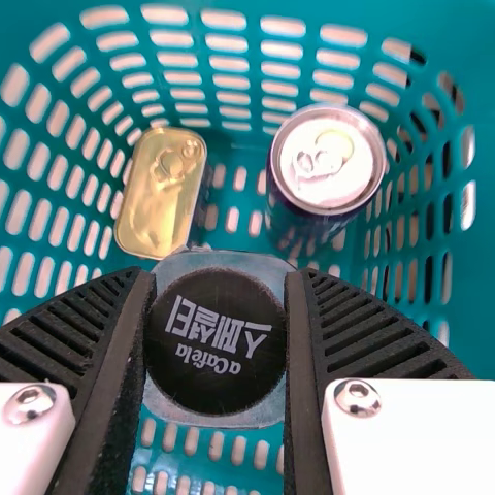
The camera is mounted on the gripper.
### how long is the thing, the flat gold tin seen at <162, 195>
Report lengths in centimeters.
10.3cm

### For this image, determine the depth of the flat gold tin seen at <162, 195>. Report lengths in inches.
11.9in

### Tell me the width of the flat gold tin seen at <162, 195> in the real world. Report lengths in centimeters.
6.2cm

